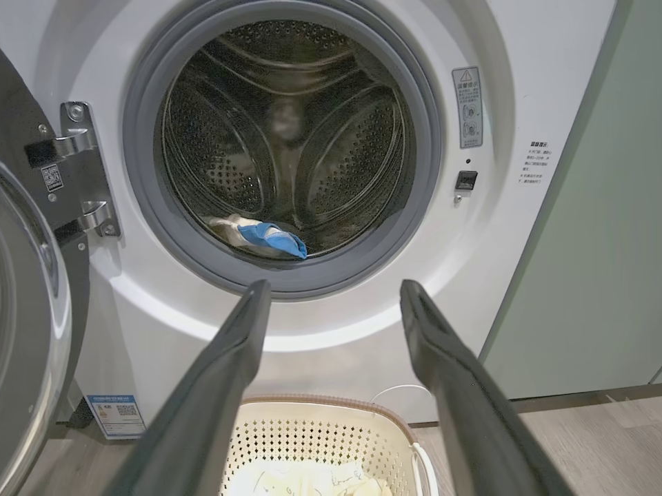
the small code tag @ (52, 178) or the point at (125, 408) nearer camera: the small code tag @ (52, 178)
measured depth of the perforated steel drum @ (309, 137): 40 cm
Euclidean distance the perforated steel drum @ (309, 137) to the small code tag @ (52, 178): 25 cm
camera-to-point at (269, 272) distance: 45 cm
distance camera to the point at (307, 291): 44 cm
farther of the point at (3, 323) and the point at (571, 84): the point at (571, 84)
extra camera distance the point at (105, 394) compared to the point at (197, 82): 13 cm
